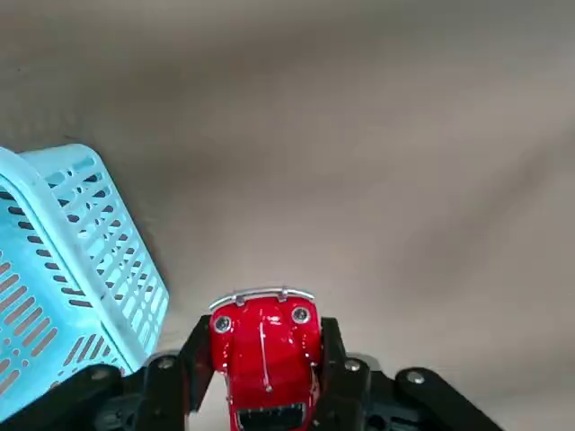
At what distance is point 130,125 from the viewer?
40.9 centimetres

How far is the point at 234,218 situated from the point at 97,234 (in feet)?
0.541

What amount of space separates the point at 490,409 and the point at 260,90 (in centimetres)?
68.4

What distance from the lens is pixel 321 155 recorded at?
0.434 metres

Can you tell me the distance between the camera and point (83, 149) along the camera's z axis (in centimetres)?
39.5

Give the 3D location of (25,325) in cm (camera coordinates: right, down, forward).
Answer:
(-34.5, 13.8, 45.2)

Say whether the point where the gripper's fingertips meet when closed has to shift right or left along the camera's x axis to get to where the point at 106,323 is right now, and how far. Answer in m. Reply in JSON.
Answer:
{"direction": "left", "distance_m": 0.159}

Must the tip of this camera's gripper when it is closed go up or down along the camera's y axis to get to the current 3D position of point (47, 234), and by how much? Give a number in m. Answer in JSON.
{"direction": "up", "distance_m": 0.039}

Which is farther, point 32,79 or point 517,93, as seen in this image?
point 517,93

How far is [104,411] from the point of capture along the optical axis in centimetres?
9.6

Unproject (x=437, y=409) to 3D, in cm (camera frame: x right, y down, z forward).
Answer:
(3.7, 4.7, 8.7)

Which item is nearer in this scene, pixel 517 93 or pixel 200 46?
pixel 200 46

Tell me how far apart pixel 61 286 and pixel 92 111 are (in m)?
0.253

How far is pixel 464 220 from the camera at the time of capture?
1.569 feet

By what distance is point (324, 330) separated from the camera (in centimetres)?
13.4

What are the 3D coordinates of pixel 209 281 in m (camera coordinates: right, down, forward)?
(-0.113, 0.087, 0.498)

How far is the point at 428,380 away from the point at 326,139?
35.9 centimetres

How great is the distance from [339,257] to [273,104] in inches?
8.84

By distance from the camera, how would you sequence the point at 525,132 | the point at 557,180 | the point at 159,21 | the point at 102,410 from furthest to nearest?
the point at 557,180, the point at 525,132, the point at 159,21, the point at 102,410

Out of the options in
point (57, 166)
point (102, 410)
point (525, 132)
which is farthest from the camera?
point (525, 132)

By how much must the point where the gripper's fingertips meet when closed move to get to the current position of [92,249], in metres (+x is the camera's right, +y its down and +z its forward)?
(-0.187, -0.022, 0.188)

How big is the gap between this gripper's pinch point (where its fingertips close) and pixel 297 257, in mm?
335

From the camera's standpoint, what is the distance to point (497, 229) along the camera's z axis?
1.595 ft

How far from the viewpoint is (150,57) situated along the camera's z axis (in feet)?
1.254

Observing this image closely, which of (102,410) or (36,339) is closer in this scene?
(102,410)

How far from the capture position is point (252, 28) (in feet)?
1.232

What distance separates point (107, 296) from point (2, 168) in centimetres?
13.7
